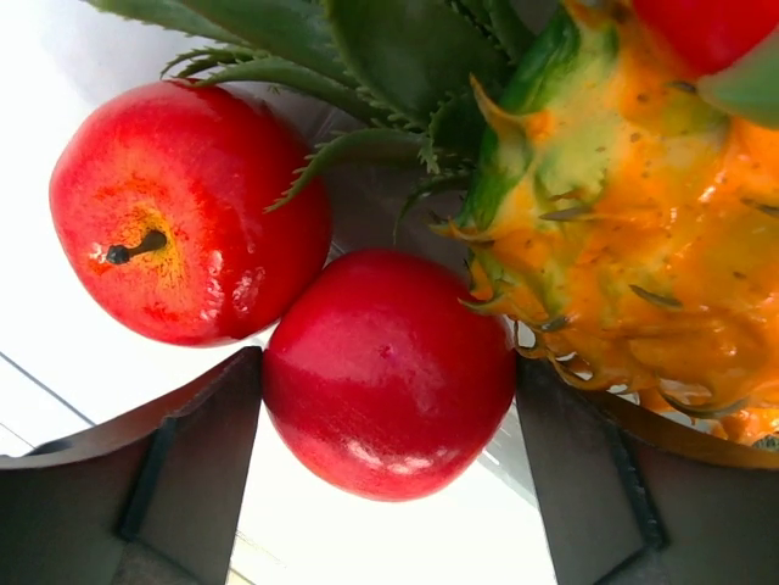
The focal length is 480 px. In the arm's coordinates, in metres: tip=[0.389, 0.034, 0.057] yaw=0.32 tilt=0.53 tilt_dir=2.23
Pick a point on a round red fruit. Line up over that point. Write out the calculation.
Round red fruit: pixel (390, 372)
Where the gripper would land: (388, 359)
Error right in the image ≈ 0.005 m
Error up in the image ≈ 0.009 m, ignoring height (the point only appears below the landing spot because of the viewpoint)
Image right, in the arm's axes = (cos(yaw), sin(yaw)) = (cos(0.32), sin(0.32)) = (0.949, 0.315)
Image up, in the arm's axes = (-sin(yaw), cos(yaw)) = (-0.315, 0.949)
Move = error right × image right + error up × image up = 0.005 × (0.949, 0.315) + 0.009 × (-0.315, 0.949) = (0.002, 0.010) m
Target = tip + move = (0.389, 0.034) + (0.002, 0.010) = (0.391, 0.044) m
Distance to move = √(0.002² + 0.010²) = 0.010 m
Lined up already (within 0.02 m)? 0.010 < 0.02, so yes
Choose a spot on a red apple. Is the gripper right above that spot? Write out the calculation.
Red apple: pixel (183, 232)
Where the gripper would land: (388, 359)
Error right in the image ≈ -0.047 m
Error up in the image ≈ 0.045 m
Image right, in the arm's axes = (cos(yaw), sin(yaw)) = (cos(0.32), sin(0.32)) = (0.949, 0.315)
Image up, in the arm's axes = (-sin(yaw), cos(yaw)) = (-0.315, 0.949)
Move = error right × image right + error up × image up = -0.047 × (0.949, 0.315) + 0.045 × (-0.315, 0.949) = (-0.059, 0.028) m
Target = tip + move = (0.389, 0.034) + (-0.059, 0.028) = (0.330, 0.062) m
Distance to move = √((-0.059)² + 0.028²) = 0.065 m
Lined up (within 0.02 m)? 0.065 ≥ 0.02, so no
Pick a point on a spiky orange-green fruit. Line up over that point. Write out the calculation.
Spiky orange-green fruit: pixel (633, 244)
Where the gripper would land: (388, 359)
Error right in the image ≈ 0.051 m
Error up in the image ≈ 0.053 m
Image right, in the arm's axes = (cos(yaw), sin(yaw)) = (cos(0.32), sin(0.32)) = (0.949, 0.315)
Image up, in the arm's axes = (-sin(yaw), cos(yaw)) = (-0.315, 0.949)
Move = error right × image right + error up × image up = 0.051 × (0.949, 0.315) + 0.053 × (-0.315, 0.949) = (0.032, 0.066) m
Target = tip + move = (0.389, 0.034) + (0.032, 0.066) = (0.421, 0.100) m
Distance to move = √(0.032² + 0.066²) = 0.073 m
Lined up already (within 0.02 m)? 0.073 ≥ 0.02, so no
